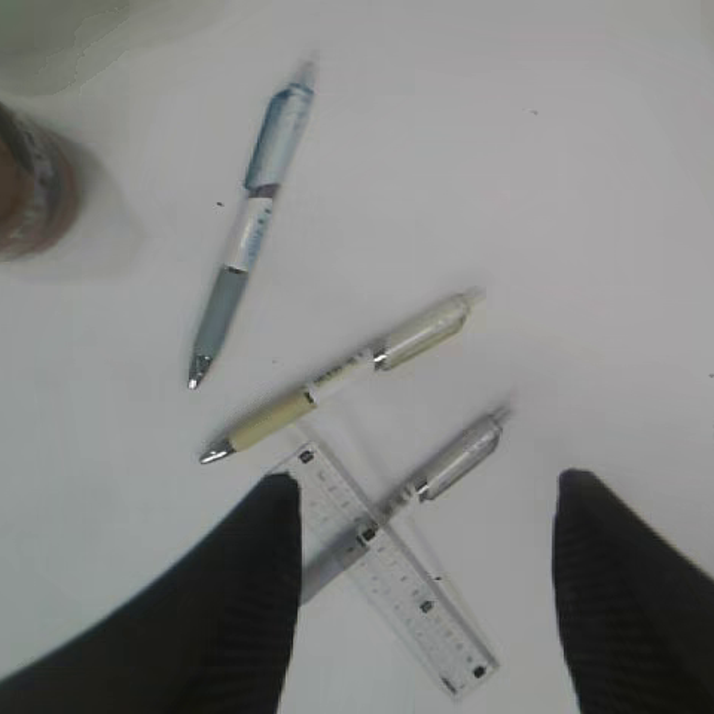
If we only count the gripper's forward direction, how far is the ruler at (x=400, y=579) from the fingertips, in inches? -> Around 7.3 inches
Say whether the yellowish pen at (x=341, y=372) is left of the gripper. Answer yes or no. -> Yes
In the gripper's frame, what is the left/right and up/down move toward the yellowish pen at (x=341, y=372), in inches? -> Left 1.5 inches, then down 2.5 inches
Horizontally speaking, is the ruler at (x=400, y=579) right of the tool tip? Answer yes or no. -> No
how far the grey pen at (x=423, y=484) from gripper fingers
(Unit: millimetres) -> Around 225 millimetres
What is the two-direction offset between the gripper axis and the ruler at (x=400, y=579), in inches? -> Left 0.4 inches, then down 6.4 inches
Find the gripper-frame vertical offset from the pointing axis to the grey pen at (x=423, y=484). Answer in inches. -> Down 4.6 inches
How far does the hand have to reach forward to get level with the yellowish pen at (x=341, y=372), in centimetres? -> Around 20.0 centimetres
